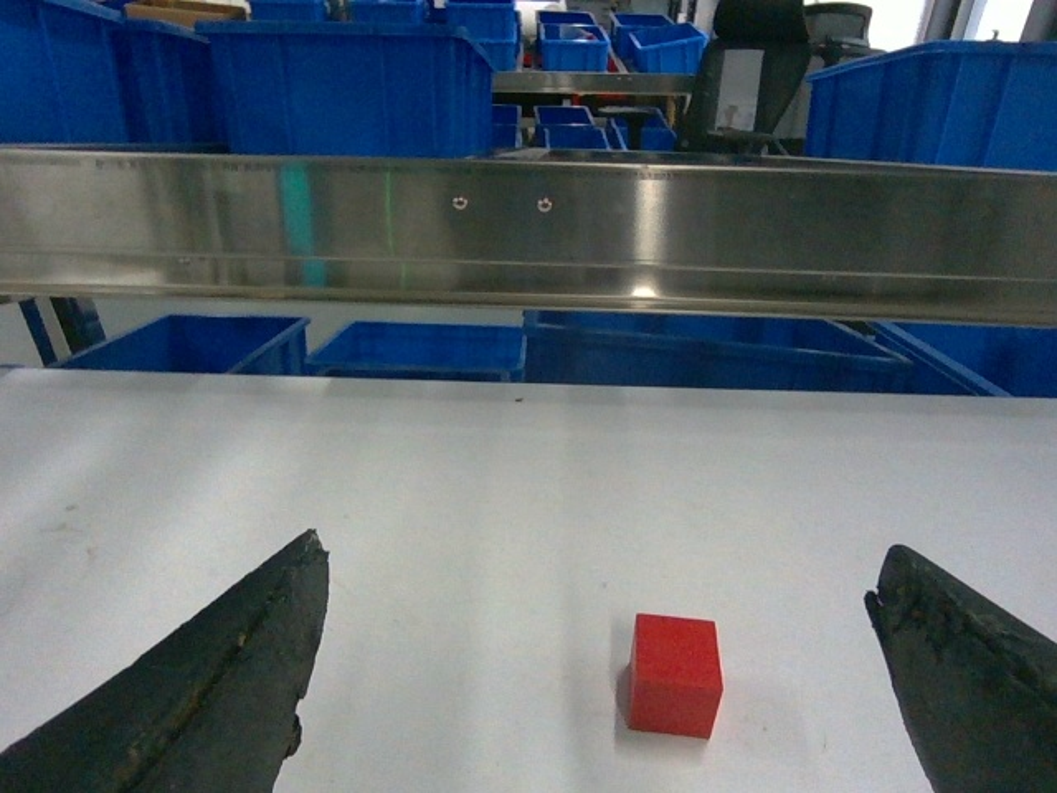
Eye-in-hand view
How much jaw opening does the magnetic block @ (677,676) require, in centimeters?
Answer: Best guess: 3.6 cm.
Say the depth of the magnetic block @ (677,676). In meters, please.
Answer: Around 0.268 m.
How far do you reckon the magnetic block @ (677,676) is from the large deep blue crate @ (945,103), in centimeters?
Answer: I'd say 91.9 cm.
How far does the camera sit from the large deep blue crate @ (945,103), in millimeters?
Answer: The depth is 866 mm.
